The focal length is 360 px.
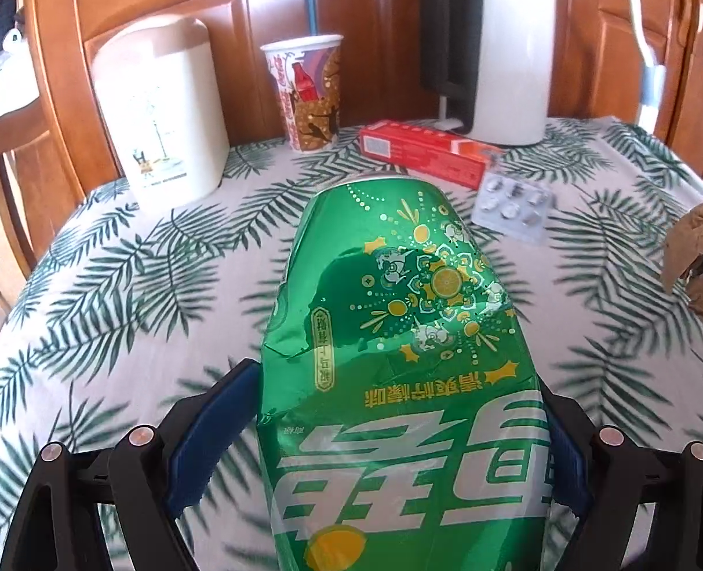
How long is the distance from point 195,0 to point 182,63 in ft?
0.542

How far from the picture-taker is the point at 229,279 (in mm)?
240

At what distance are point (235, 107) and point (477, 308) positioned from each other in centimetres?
42.0

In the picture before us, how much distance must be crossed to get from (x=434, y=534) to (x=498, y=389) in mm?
42

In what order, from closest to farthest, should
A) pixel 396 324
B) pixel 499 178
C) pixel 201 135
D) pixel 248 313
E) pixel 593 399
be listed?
pixel 396 324 < pixel 593 399 < pixel 248 313 < pixel 499 178 < pixel 201 135

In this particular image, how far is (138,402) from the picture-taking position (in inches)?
6.75

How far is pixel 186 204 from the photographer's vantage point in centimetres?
32.9

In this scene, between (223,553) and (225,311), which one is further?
(225,311)

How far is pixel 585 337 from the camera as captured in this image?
0.175m

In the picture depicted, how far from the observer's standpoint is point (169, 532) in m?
0.048

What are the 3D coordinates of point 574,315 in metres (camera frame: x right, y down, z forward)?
(0.135, 0.020, 0.188)

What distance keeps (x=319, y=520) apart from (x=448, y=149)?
0.303m

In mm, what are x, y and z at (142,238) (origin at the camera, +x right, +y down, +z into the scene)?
(-198, -42, 293)

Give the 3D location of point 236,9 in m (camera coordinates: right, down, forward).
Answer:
(-0.144, -0.326, 0.316)

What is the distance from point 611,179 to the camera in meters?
0.308

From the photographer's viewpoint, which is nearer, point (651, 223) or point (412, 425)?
point (412, 425)

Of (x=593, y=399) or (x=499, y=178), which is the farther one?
(x=499, y=178)

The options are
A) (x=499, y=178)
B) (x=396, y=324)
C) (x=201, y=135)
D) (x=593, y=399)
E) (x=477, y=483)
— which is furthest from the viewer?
(x=201, y=135)

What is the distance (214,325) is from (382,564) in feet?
0.588

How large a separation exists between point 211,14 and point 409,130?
0.940 feet

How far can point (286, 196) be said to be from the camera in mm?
317

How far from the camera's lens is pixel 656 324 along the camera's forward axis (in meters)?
0.171

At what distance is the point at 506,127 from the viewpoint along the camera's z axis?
347 mm
